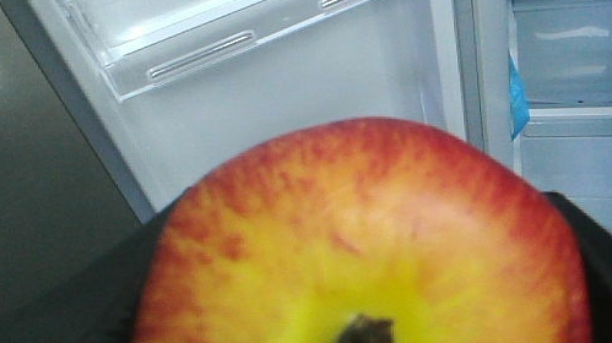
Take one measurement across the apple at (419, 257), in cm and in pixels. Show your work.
True span: about 6.1 cm
Endpoints: (155, 257), (579, 257)
Span in pixels = 579 - 155 = 424 px
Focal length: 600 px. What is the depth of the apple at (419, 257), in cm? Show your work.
Distance from the camera = focal length * true span / span in pixels = 600 * 6.1 / 424 = 8.6 cm
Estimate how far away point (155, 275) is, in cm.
8.4
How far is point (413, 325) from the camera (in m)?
0.076
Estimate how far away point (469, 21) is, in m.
0.622
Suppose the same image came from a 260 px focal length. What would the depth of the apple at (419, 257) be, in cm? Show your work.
Distance from the camera = focal length * true span / span in pixels = 260 * 6.1 / 424 = 3.7 cm
